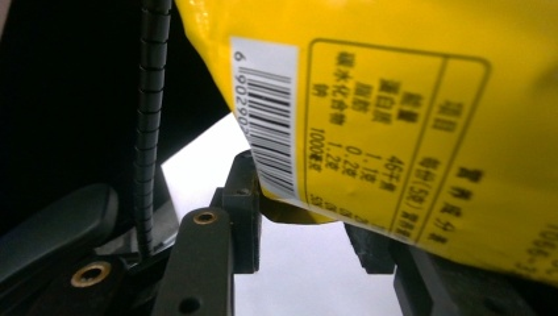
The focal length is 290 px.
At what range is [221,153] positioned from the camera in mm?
367

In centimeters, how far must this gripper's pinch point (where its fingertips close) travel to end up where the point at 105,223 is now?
21.0

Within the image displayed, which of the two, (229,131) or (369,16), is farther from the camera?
(229,131)

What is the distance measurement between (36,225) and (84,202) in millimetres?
41

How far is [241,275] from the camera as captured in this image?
0.241m

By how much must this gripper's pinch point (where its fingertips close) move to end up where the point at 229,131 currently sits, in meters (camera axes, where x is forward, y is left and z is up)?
(0.279, 0.075, 0.043)

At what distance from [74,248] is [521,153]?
0.934 ft

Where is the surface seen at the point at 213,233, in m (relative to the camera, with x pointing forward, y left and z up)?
(0.065, 0.015, -0.017)

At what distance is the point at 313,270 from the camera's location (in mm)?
215

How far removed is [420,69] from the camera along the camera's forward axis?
0.128 ft

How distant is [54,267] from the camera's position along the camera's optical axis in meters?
0.225

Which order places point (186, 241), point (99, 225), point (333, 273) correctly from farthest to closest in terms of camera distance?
point (99, 225)
point (333, 273)
point (186, 241)

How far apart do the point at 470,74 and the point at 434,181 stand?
0.018 m

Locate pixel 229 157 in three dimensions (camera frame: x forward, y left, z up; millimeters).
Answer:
(354, 60, 0)

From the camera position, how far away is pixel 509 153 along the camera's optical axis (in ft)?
0.131

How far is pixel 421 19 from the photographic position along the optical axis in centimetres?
3.7

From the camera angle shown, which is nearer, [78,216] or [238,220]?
[238,220]

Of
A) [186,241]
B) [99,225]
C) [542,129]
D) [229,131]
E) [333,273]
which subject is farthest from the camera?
[229,131]

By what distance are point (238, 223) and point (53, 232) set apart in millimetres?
241

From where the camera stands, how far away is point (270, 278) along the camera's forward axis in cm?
22.7

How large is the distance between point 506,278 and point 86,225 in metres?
0.275

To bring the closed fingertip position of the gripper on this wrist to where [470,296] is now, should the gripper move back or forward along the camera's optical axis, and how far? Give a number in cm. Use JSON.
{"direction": "back", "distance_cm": 6.2}

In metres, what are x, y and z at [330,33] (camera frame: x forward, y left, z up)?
(0.042, -0.008, 0.018)

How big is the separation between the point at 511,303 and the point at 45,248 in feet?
0.947

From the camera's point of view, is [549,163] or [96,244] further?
[96,244]

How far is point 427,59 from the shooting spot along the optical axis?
38mm

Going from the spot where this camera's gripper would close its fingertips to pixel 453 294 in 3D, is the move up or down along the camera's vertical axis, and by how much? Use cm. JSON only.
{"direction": "down", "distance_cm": 1.8}
